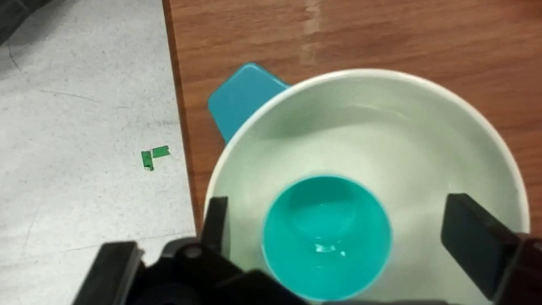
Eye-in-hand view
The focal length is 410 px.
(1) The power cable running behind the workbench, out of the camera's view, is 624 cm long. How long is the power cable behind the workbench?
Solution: The power cable is 624 cm long.
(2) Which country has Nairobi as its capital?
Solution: Kenya
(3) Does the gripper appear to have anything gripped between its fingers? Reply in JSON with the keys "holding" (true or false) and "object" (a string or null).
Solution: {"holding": false, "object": null}
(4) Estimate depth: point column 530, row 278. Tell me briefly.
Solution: I'd estimate 0.097m.
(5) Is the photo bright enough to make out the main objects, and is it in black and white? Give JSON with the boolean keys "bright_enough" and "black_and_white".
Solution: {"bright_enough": true, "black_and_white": false}
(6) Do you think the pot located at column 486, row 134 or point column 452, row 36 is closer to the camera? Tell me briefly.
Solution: The pot located at column 486, row 134, it seems.
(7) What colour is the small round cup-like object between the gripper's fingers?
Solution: Teal or turquoise
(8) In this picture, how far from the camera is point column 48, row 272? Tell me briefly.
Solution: 1.038m, roughly.
